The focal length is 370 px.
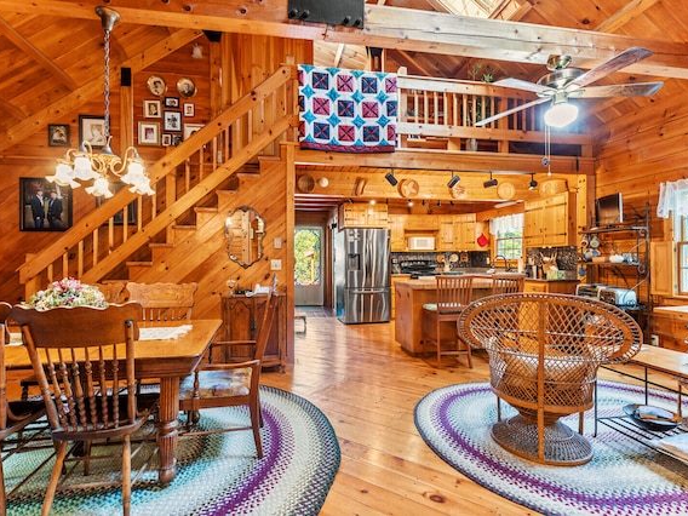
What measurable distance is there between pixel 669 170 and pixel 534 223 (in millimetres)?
2123

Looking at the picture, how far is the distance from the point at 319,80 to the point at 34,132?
3464 mm

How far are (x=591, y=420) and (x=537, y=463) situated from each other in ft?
2.95

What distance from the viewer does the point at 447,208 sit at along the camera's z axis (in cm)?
838

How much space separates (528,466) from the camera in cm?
215

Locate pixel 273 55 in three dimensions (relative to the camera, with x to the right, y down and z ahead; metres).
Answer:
(-0.98, -2.79, 5.09)

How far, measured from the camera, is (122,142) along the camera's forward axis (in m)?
4.29

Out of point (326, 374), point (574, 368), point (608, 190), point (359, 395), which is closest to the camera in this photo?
point (574, 368)

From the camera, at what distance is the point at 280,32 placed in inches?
104

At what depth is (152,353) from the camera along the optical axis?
1913 mm

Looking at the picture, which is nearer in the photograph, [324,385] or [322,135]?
[324,385]

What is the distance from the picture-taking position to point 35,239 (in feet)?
14.5

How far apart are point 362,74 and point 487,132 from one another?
6.26 ft

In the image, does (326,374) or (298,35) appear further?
(326,374)

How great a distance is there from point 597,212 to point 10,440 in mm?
6677

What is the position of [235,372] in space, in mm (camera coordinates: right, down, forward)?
(-760, 803, 2590)

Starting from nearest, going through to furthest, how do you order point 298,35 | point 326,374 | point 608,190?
point 298,35
point 326,374
point 608,190

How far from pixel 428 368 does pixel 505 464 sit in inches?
74.7

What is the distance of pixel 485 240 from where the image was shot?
807 centimetres

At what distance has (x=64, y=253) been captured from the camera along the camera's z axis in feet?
11.3

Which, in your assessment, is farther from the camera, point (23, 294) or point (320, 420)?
point (23, 294)

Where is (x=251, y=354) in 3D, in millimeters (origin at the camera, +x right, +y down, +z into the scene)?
(-966, 1005, 3849)

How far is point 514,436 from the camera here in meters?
2.42
